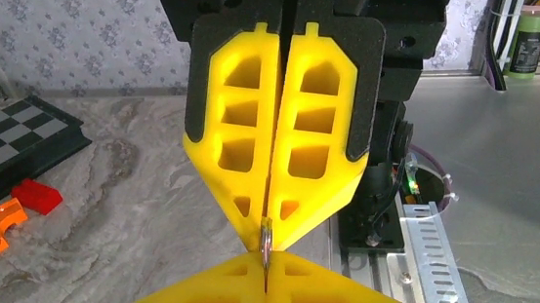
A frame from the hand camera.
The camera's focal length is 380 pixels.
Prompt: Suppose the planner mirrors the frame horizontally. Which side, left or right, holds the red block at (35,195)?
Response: right

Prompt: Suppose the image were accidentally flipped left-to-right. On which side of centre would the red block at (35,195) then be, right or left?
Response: right

